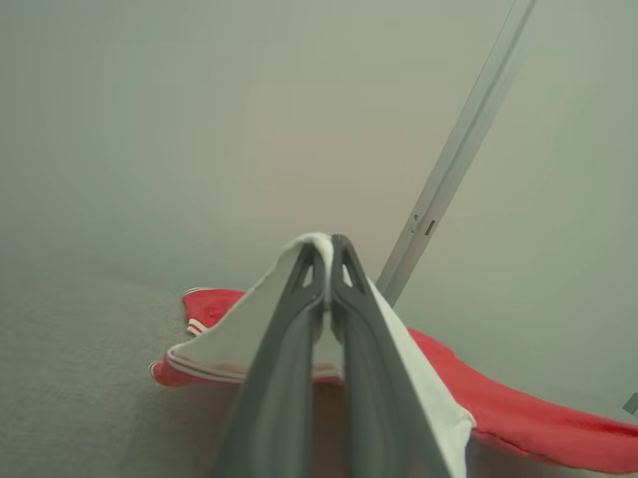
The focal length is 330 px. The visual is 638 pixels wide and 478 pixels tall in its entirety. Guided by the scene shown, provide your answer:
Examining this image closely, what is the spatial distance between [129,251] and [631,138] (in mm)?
1088

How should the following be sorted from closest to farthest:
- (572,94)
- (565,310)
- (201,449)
(201,449) < (572,94) < (565,310)

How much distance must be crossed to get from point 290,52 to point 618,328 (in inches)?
44.93

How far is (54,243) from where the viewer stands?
22.60 inches

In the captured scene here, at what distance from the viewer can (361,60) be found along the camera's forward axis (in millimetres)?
553

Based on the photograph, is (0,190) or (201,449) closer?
(201,449)

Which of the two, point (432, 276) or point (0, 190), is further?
point (432, 276)

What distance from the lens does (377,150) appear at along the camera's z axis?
61.4 centimetres

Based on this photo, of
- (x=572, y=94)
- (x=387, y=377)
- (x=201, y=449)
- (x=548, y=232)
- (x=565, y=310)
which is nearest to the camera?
(x=387, y=377)

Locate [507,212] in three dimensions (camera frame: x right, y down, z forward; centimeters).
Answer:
(41.7, -6.0, 71.7)

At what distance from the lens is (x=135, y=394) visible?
0.235 m

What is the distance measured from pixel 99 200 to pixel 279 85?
0.376 meters

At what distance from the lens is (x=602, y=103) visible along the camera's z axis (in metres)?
0.657

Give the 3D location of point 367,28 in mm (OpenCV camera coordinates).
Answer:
(83, -357, 537)

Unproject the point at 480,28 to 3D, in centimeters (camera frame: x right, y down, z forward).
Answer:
(28.9, -37.8, 56.4)

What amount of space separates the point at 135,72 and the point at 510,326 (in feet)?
3.241

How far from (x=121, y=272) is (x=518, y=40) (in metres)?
0.850

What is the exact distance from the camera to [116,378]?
0.240m

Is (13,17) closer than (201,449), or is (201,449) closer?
(201,449)

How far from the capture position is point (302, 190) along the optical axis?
0.618m

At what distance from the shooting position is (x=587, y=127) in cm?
67.3

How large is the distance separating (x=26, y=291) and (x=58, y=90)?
0.381m

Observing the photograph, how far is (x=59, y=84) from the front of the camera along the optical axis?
1.606 feet
